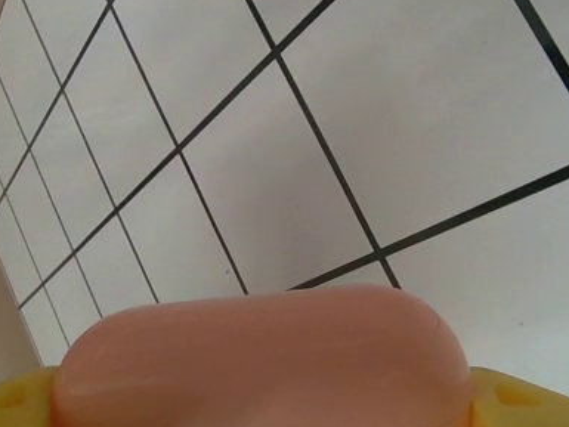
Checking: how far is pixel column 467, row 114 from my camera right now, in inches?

Looks like 8.1 in.

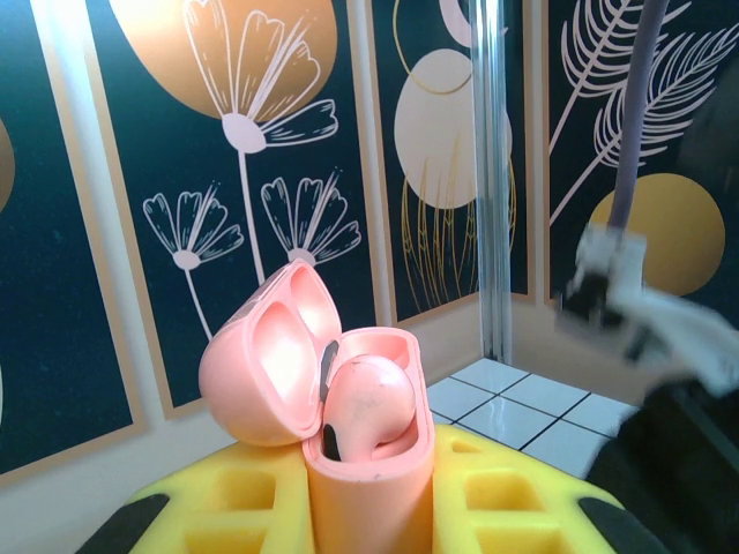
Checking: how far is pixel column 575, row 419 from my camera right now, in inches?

Looks like 24.3 in.

